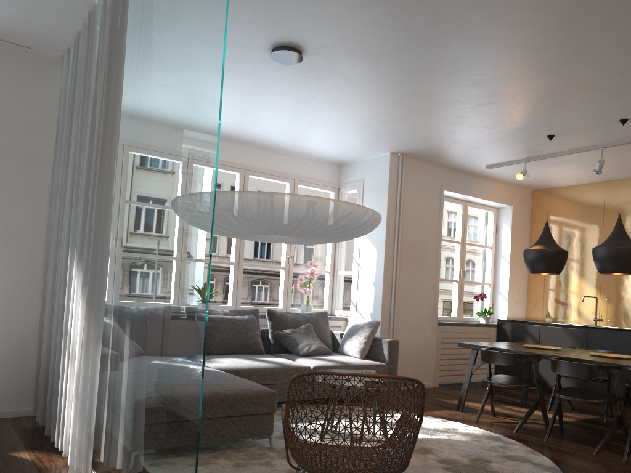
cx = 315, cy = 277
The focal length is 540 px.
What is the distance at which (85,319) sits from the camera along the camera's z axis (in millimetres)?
2792

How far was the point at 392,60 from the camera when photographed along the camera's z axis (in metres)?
3.93

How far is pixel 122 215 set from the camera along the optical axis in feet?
9.64

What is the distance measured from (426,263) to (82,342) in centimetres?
474

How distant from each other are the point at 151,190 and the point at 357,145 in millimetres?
3983

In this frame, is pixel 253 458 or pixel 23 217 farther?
pixel 23 217

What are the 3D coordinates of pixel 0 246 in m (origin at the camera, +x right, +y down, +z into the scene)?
(-2.37, -0.23, 4.09)

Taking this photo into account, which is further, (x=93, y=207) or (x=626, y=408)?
(x=626, y=408)

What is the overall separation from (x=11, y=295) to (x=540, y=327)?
5.96m

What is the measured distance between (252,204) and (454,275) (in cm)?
2709

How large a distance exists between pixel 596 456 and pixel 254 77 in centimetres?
392

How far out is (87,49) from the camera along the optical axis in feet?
11.3

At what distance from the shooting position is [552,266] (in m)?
5.22

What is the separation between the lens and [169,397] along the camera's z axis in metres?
2.21

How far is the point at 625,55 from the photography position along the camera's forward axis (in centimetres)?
364

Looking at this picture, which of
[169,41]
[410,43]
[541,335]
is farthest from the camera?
[541,335]

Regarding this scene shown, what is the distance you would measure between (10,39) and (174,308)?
3.02 metres

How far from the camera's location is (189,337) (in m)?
2.08

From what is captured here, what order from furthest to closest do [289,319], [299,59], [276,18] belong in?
[289,319], [299,59], [276,18]

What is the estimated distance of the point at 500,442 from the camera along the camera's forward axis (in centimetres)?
423

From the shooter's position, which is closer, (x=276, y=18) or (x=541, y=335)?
(x=276, y=18)

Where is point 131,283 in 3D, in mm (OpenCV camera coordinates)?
(-919, 31, 2722)

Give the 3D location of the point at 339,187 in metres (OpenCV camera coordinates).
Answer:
(0.32, -1.17, 7.12)
